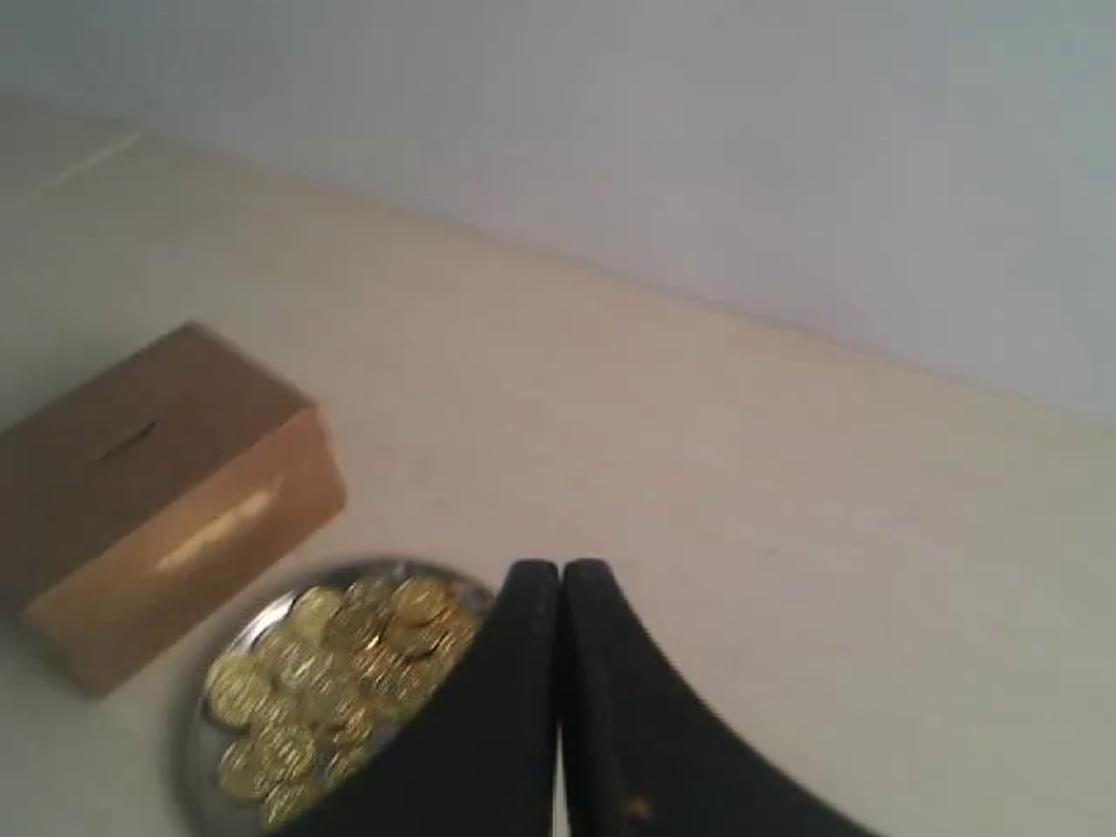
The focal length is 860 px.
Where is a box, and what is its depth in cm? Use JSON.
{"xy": [164, 487], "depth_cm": 50.2}
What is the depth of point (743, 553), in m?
0.56
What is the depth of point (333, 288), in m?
0.79
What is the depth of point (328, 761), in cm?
47.8
